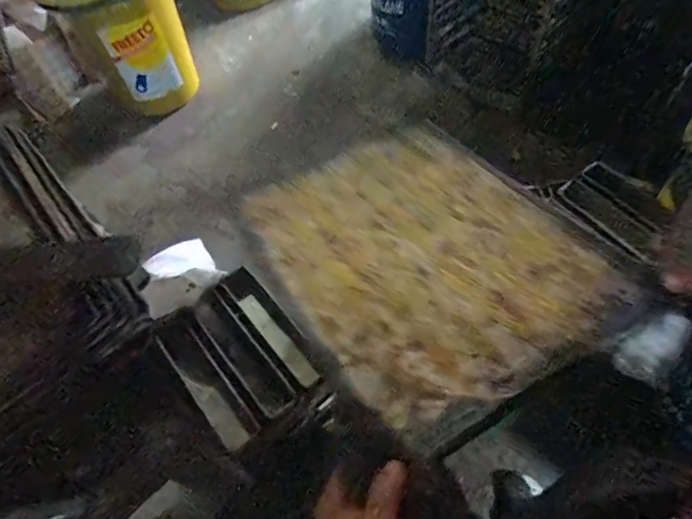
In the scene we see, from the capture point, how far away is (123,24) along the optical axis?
5.806ft

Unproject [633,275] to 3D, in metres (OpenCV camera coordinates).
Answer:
(0.281, 0.015, 0.465)

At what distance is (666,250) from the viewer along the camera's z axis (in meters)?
1.100

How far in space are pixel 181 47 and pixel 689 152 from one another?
179.4cm

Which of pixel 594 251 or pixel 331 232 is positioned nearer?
pixel 594 251

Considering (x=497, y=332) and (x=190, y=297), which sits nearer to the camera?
(x=497, y=332)

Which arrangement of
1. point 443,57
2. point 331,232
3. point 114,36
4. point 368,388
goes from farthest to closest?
point 443,57 → point 114,36 → point 331,232 → point 368,388

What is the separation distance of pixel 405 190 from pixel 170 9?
1.674m

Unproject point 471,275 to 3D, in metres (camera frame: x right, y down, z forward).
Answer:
(0.135, 0.017, 0.514)

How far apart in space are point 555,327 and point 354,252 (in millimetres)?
229

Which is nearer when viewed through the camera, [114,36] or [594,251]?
[594,251]

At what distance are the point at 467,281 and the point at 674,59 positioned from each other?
0.866m

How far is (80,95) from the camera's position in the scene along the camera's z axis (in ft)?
6.964

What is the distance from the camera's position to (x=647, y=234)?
3.661ft

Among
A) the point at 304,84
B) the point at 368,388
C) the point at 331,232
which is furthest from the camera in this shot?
the point at 304,84

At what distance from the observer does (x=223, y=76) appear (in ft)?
7.296

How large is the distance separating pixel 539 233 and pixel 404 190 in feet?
0.598

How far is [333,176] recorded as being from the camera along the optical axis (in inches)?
26.24

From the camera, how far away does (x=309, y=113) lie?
6.832ft

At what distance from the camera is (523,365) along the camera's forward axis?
419mm

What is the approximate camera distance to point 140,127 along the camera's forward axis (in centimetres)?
218.7

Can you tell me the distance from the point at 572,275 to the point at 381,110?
1.678m

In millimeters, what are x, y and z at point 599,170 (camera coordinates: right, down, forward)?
(610, -216, 1148)
